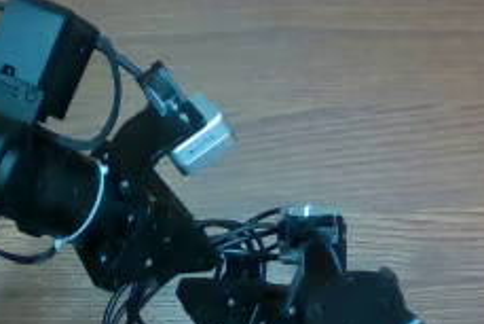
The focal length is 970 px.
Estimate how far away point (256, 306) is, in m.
0.638
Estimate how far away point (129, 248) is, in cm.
58.5
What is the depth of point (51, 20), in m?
0.538
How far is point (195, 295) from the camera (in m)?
0.730
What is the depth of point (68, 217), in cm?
58.7
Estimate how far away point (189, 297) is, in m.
0.734
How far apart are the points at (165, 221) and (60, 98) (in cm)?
9.7
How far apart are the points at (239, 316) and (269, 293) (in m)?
0.047
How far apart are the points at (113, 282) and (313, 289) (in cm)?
12.1
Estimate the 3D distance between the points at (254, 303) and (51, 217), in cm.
15.1
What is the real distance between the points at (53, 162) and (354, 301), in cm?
19.4
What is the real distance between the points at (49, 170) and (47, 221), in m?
0.033
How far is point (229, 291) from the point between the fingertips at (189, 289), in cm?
6.0
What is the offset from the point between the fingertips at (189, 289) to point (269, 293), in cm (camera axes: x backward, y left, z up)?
6.6, -5.1, 0.0
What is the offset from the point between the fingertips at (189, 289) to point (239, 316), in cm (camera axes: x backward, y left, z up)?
10.3, -2.5, -1.3
